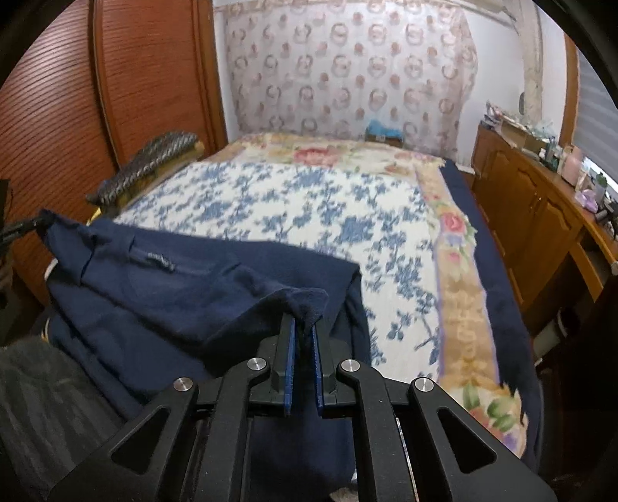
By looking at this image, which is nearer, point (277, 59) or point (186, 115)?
point (186, 115)

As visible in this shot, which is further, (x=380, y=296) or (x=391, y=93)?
(x=391, y=93)

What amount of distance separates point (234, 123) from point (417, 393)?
105.51 inches

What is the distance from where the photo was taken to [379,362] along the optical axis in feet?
0.609

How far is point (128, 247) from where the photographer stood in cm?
27.3

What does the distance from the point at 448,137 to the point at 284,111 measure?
1545 millimetres

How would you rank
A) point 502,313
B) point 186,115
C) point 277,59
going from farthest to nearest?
point 277,59, point 186,115, point 502,313

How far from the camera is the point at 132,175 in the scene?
390mm

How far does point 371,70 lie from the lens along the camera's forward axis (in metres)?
1.564

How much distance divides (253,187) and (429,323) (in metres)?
0.362

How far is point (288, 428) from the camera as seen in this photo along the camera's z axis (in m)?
0.143

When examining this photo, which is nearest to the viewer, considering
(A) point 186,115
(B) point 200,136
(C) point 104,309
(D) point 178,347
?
(D) point 178,347

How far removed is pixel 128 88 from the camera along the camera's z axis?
25.69 inches

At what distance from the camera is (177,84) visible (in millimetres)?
928

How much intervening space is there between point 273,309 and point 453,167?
1540 mm

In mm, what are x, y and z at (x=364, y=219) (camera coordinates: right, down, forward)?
(81, -47, 342)

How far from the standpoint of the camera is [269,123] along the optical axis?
213.2cm

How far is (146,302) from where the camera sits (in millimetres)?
215

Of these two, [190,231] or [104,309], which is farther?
[190,231]

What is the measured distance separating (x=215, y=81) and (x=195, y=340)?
8.247ft

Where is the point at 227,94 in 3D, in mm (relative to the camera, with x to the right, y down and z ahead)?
(-821, -1610, 1965)

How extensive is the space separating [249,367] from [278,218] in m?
0.285

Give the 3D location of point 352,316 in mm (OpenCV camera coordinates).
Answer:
(39, 58, 206)
